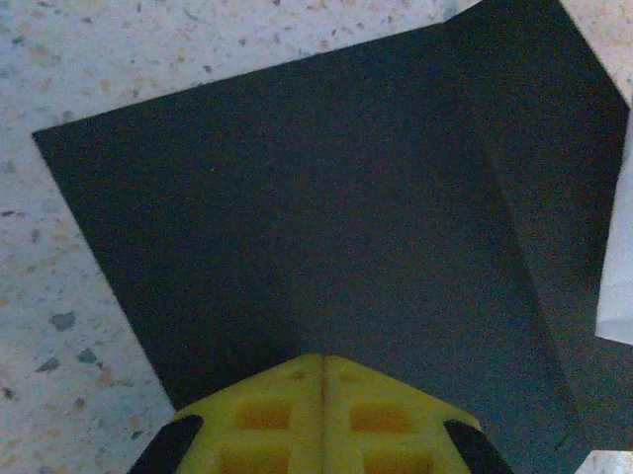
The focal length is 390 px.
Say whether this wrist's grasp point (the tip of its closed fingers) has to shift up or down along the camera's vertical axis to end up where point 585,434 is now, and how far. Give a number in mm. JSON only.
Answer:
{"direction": "down", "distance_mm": 43}

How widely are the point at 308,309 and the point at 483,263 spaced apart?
66mm

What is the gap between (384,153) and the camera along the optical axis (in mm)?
115

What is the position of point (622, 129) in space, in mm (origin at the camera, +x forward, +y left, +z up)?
(115, -92, 32)

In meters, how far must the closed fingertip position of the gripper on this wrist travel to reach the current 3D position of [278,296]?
0.02

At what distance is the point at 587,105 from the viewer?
117 mm

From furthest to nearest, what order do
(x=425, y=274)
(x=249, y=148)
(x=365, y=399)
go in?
1. (x=425, y=274)
2. (x=249, y=148)
3. (x=365, y=399)

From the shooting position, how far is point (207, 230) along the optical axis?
0.09m

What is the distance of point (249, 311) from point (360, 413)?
3.7 centimetres

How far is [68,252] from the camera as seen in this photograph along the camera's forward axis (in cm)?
7.9

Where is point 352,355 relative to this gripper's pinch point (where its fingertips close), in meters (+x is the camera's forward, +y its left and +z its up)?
(0.013, -0.009, 0.001)

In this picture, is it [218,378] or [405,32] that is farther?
[405,32]

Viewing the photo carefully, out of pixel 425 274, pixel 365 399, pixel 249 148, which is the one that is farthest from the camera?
pixel 425 274

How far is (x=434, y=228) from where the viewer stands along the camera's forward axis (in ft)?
0.40

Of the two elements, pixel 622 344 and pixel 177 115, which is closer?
pixel 177 115

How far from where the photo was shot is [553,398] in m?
0.14

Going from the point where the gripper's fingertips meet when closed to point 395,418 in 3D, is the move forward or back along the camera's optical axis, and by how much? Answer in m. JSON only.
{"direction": "back", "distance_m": 0.021}

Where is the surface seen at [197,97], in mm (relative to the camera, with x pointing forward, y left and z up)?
(92, 28, 33)

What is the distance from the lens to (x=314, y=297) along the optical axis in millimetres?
102

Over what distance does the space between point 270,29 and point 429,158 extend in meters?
0.06

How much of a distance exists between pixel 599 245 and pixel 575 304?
0.02 m

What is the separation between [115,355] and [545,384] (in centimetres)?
14.3

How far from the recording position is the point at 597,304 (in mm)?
128

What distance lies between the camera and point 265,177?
3.87 inches

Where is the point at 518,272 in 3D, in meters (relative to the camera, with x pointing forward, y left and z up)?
(0.137, -0.072, -0.013)

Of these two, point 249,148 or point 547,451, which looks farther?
point 547,451

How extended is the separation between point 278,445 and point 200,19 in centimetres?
9.5
